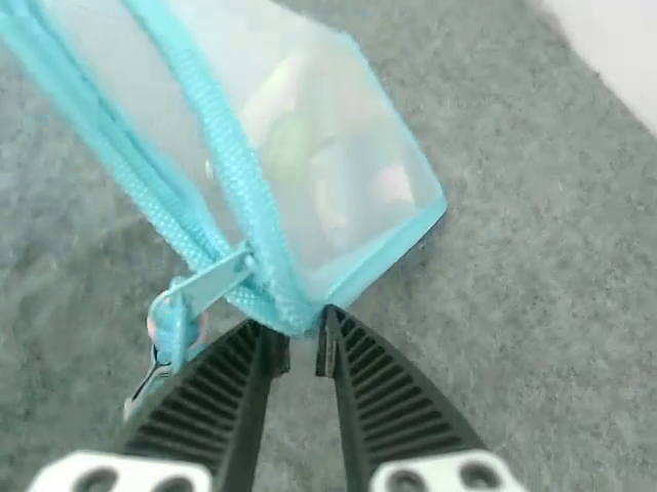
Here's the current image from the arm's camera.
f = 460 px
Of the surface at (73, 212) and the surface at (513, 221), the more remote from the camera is the surface at (513, 221).
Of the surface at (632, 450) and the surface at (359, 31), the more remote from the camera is the surface at (359, 31).
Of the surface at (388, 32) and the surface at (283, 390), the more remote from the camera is the surface at (388, 32).
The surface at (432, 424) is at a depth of 0.089 meters.
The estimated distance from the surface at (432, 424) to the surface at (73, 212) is 0.215 meters.
